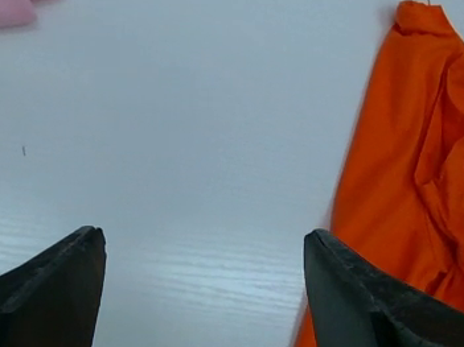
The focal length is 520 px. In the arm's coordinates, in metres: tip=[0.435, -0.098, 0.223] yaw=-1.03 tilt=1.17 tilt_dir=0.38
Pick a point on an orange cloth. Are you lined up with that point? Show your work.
Orange cloth: at (462, 178)
Spot straight below the gripper: (101, 279)
Offset right in the image ≈ 0.303 m
Offset up in the image ≈ 0.091 m
Image right, in the arm's axes = (cos(yaw), sin(yaw)) = (cos(-1.03), sin(-1.03)) = (0.515, -0.857)
Image up, in the arm's axes = (-sin(yaw), cos(yaw)) = (0.857, 0.515)
Move = offset right · image right + offset up · image up = 0.303 · (0.515, -0.857) + 0.091 · (0.857, 0.515) = (0.234, -0.213) m
Target = tip + move = (0.435, -0.098) + (0.234, -0.213) = (0.669, -0.311) m
Distance to move = √(0.234² + (-0.213)²) = 0.316 m
Lined up (within 0.02 m)? 0.316 ≥ 0.02, so no
